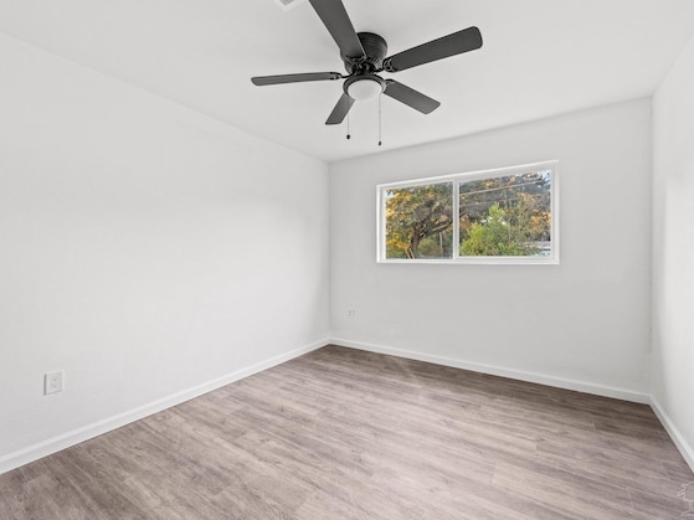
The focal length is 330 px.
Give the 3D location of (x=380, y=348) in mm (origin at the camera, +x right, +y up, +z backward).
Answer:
(401, -1044, -3858)

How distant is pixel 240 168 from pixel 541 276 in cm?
296

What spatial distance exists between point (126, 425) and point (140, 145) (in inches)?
78.0

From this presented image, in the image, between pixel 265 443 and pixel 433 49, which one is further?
pixel 265 443

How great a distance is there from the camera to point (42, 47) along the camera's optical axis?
192 centimetres

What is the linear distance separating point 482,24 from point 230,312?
282 centimetres

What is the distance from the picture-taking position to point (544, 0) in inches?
59.8

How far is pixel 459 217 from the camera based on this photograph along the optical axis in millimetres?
3466

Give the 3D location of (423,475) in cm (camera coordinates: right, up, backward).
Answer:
(41, -116, -174)

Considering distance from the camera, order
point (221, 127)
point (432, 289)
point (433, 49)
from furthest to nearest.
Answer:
point (432, 289) > point (221, 127) > point (433, 49)

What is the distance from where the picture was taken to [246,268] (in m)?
3.18

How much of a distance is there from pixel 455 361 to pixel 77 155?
354 cm

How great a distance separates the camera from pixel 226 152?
297 cm

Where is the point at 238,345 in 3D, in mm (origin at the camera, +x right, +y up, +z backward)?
(-1026, -814, -3110)

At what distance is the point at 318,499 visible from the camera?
5.20 feet

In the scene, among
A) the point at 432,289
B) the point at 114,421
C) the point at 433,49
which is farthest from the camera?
the point at 432,289

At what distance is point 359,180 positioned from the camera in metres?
4.03

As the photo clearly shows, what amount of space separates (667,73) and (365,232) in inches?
111

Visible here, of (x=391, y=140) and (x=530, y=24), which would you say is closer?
(x=530, y=24)

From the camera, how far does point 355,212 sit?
13.3 ft

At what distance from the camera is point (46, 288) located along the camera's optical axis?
76.6 inches

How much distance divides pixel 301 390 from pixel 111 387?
1.38 m

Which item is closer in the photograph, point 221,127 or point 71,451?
point 71,451
